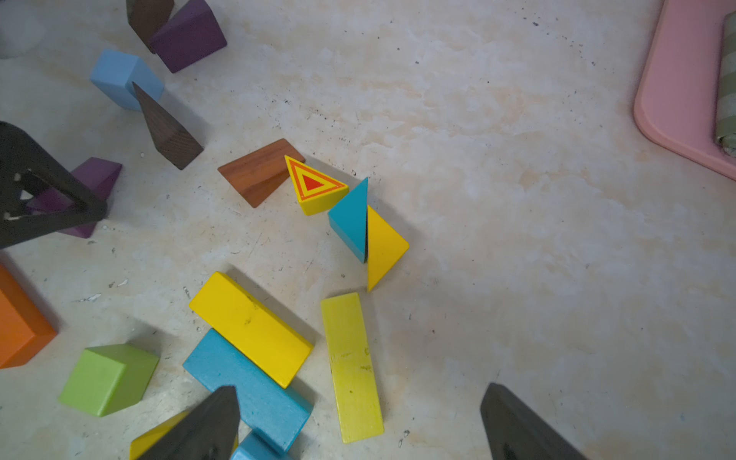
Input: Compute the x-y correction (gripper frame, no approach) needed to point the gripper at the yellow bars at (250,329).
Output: It's 0.080 meters to the left and 0.041 meters down.
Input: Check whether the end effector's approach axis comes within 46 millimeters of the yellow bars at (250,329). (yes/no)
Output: No.
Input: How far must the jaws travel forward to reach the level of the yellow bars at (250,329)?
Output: Roughly 0.073 meters ahead of the tips.
